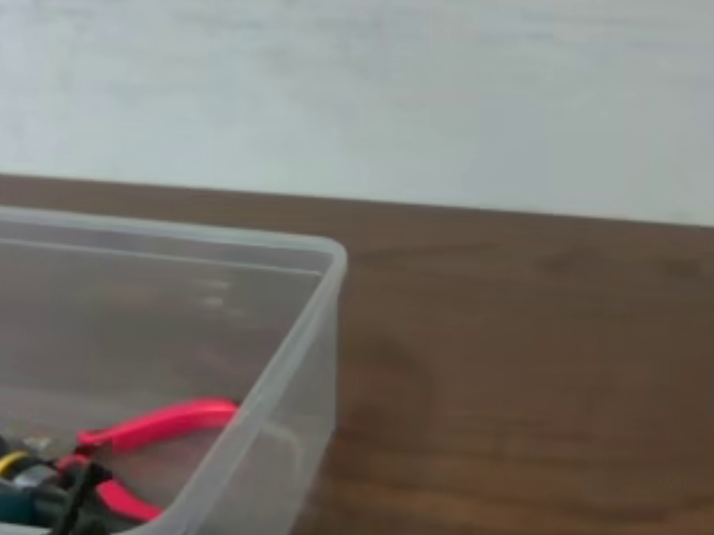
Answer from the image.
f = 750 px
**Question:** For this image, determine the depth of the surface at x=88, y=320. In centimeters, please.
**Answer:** 38.9 centimeters

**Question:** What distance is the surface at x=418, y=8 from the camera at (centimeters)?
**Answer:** 54.3 centimeters

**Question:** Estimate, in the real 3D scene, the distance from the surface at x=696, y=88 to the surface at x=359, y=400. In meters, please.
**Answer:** 0.348 meters

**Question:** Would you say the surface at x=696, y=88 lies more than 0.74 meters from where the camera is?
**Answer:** No

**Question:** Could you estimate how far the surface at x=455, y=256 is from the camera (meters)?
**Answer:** 0.546 meters

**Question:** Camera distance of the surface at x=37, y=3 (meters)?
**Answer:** 0.621 meters

